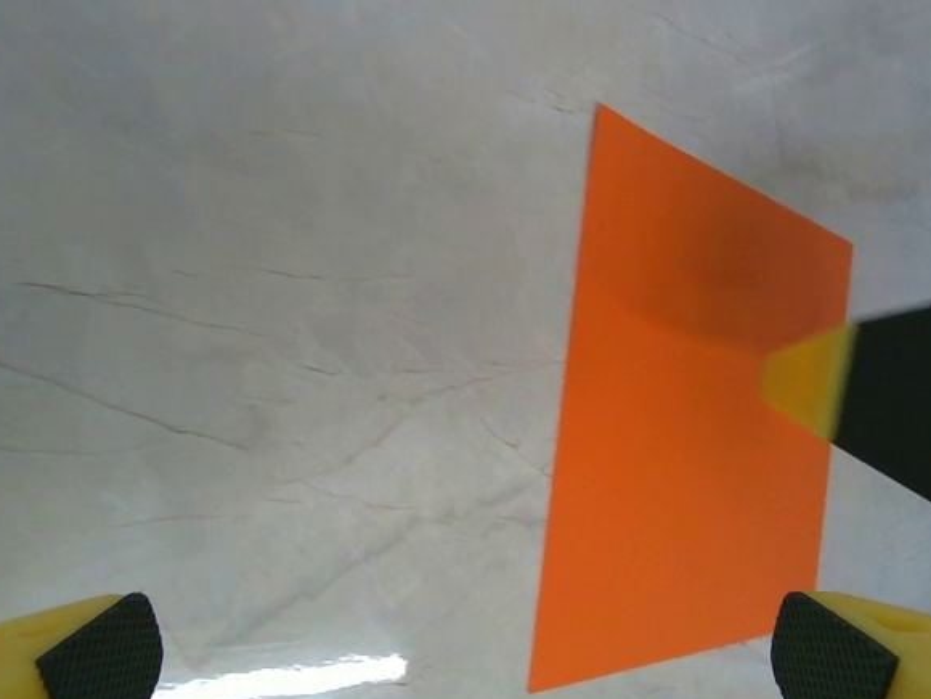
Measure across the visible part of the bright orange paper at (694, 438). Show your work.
True span ≈ 19.5 cm
Edge pixels: (669, 657), (726, 175)
Apparent span = sqrt((726 - 669)^2 + (657 - 175)^2) = 485 px
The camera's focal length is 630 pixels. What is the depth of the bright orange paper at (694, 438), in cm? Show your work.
Depth = focal length * true span / apparent span = 630 * 19.5 / 485 = 25.3 cm
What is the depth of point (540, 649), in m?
0.21
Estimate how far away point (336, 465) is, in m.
0.16
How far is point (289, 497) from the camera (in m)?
0.16
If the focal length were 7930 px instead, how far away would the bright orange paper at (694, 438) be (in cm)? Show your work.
Depth = focal length * true span / apparent span = 7930 * 19.5 / 485 = 318.8 cm
